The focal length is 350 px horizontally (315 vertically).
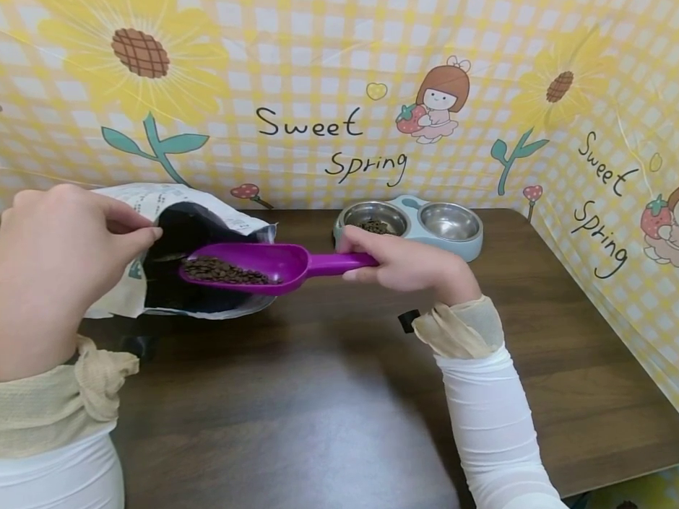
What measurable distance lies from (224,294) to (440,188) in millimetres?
486

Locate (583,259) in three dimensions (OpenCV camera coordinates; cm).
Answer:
(46.2, 1.1, 60.9)

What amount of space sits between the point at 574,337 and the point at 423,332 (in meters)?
0.350

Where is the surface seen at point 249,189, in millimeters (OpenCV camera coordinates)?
(-159, -131, 674)

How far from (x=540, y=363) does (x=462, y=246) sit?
24.5cm

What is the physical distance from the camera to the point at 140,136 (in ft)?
1.787

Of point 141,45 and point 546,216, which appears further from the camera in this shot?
point 546,216

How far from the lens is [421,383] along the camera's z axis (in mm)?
498

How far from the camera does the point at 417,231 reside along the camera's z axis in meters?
0.632

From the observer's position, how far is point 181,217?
58.1 cm

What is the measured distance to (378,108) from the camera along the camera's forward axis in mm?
550

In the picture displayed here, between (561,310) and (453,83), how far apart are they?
472 millimetres

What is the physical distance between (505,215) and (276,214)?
0.531 m

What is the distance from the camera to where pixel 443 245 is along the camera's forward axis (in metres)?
0.595

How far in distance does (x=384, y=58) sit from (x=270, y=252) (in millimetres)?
336

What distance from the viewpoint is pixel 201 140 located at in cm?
55.8

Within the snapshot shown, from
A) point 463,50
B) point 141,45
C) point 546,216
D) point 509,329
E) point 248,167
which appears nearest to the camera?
point 141,45

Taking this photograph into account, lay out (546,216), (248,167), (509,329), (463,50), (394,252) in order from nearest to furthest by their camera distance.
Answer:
1. (394,252)
2. (463,50)
3. (509,329)
4. (248,167)
5. (546,216)

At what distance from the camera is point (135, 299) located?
360 mm

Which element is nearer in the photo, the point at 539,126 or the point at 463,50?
the point at 463,50

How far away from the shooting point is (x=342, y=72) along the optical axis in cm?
49.6

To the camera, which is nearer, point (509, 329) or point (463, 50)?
point (463, 50)

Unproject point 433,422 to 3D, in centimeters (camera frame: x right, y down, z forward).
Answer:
(12.3, 24.5, 44.8)
